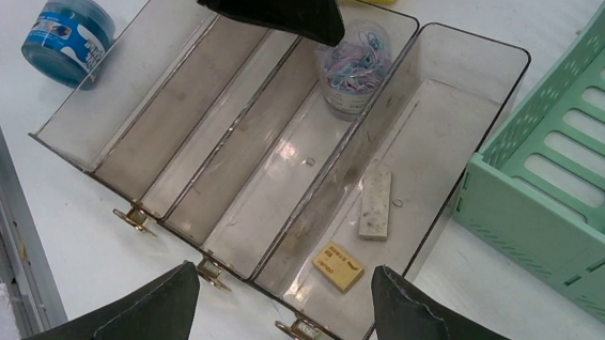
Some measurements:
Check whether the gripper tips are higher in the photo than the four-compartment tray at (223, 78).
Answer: No.
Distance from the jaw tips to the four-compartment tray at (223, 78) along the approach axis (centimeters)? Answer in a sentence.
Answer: Counting only the direction the gripper points, the four-compartment tray at (223, 78) is ahead of the jaw tips by 26.9 cm.
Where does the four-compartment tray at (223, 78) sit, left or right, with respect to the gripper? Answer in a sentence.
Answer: With the gripper as reference, the four-compartment tray at (223, 78) sits to the left.
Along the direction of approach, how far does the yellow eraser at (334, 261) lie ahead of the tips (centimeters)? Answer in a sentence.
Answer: Depth-wise, along the approach, the yellow eraser at (334, 261) lies in front of the fingers by 9.1 cm.
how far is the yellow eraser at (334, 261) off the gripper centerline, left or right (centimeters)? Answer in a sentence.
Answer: I need to move sideways to line up with the yellow eraser at (334, 261), and the move is 2.9 cm to the right.
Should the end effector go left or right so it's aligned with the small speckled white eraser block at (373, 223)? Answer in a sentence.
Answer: To line up with the small speckled white eraser block at (373, 223), the gripper must shift right.
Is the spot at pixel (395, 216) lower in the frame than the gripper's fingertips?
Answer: No.
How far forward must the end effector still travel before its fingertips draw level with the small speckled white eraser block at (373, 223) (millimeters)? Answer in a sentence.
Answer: Depth-wise, along the approach, the small speckled white eraser block at (373, 223) lies in front of the fingers by 114 mm.
